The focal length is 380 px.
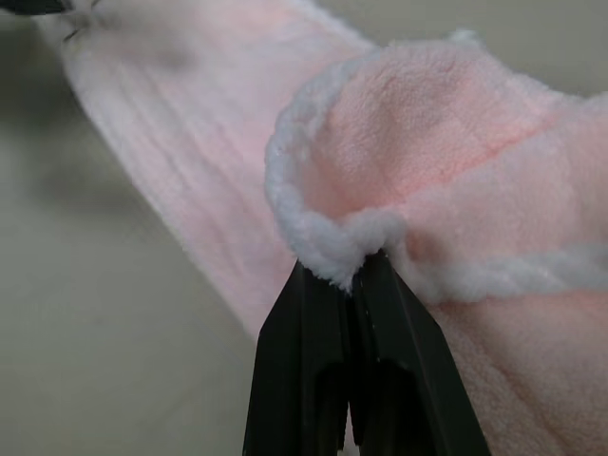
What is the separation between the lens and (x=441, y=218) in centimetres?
9.4

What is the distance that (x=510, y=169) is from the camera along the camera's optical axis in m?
0.094

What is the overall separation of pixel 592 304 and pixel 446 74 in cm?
6.6

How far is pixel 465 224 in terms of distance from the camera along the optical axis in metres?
0.093

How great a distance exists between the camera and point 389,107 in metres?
0.097

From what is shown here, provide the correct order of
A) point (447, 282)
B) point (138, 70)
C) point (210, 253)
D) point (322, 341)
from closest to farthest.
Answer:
point (322, 341)
point (447, 282)
point (210, 253)
point (138, 70)

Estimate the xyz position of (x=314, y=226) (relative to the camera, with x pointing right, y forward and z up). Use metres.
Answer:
(0.003, 0.070, 0.000)

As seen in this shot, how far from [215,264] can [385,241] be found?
0.074 m

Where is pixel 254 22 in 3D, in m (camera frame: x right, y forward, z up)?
(-0.023, 0.192, 0.106)

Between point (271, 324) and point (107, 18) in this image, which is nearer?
point (271, 324)

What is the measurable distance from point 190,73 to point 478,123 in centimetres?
13.7

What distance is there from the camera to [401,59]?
97mm

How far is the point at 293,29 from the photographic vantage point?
0.601 ft

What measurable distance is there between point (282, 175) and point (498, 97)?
0.217 ft

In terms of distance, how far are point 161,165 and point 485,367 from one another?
0.136m

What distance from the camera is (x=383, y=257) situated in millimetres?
71

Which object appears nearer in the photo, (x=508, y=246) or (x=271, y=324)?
(x=271, y=324)

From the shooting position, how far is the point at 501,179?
0.309ft

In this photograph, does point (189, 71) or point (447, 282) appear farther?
point (189, 71)

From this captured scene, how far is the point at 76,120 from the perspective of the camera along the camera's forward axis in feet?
0.597

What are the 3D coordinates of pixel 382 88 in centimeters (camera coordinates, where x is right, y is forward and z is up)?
(2.1, 9.6, 3.6)

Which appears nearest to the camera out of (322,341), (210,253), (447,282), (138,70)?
(322,341)

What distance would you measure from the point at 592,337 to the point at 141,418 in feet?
0.415
